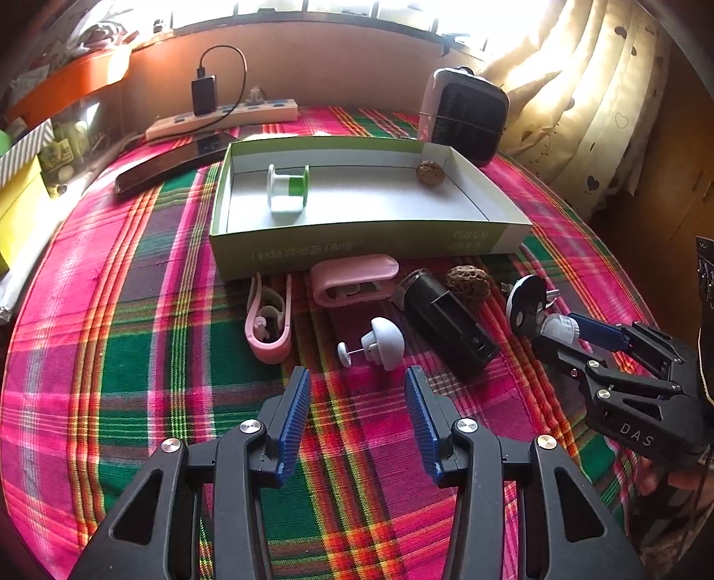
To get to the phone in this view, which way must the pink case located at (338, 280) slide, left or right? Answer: left
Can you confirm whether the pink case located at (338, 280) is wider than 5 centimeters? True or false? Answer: False.
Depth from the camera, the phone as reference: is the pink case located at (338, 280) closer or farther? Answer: closer
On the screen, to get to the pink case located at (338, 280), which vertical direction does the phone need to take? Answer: down
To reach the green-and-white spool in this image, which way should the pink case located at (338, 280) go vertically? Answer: up
